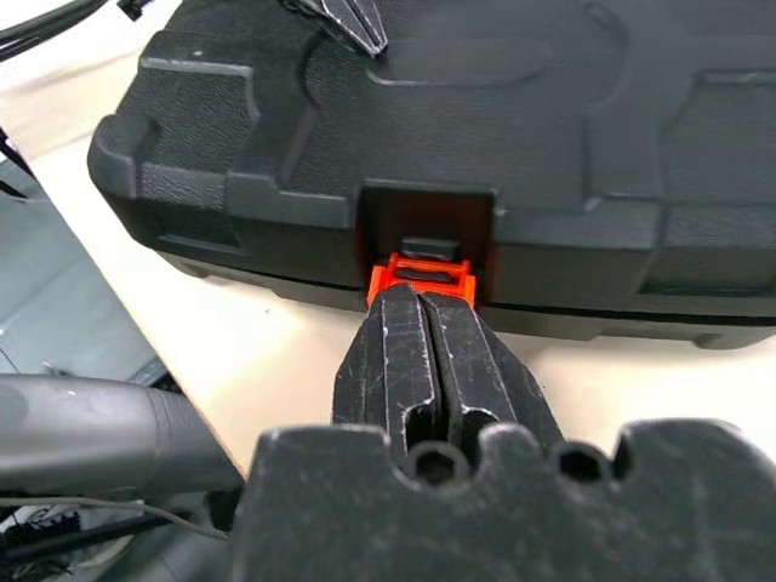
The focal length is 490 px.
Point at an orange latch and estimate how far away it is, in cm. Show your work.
Pixel: (443, 278)
Opposite edges: (371, 279), (474, 279)
Apparent span = 474 - 371 = 103 px
Physical span ≈ 2.8 cm
Distance = focal length * physical span / apparent span = 490 * 2.8 / 103 = 13.3 cm
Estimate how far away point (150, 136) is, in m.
0.15
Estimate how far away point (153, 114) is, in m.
0.15
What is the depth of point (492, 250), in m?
0.12
